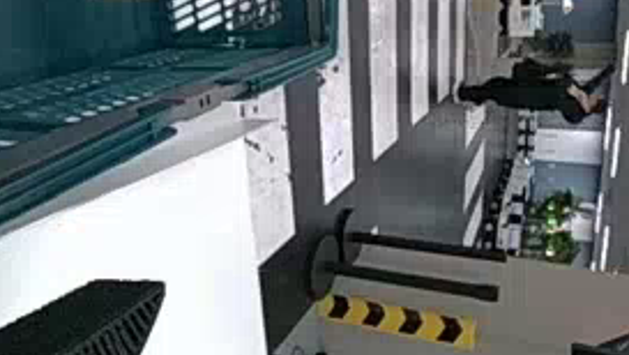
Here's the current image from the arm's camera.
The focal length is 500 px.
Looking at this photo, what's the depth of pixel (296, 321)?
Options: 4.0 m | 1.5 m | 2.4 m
2.4 m

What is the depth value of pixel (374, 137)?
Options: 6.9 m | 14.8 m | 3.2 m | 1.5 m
3.2 m

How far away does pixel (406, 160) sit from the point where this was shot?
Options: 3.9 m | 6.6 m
3.9 m

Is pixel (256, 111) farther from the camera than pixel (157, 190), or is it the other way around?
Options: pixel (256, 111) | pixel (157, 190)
pixel (256, 111)

